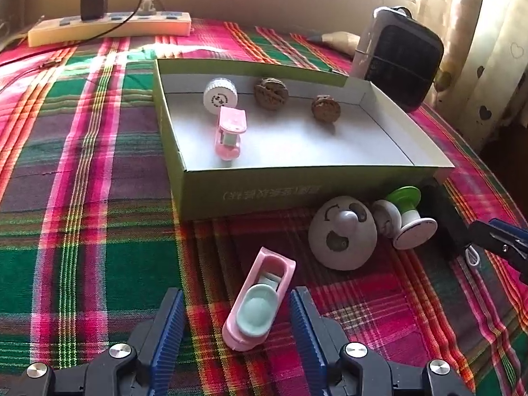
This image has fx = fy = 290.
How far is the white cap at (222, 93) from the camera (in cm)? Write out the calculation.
Physical span ≈ 2.7 cm
Edges: (202, 101), (236, 89)
Span in pixels = √((236 − 202)² + (101 − 89)²) = 36 px
Depth = focal length × physical span / span in pixels = 290 × 2.7 / 36 = 21.8 cm
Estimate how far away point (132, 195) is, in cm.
15.8
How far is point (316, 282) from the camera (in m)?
0.148
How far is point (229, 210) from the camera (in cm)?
15.6
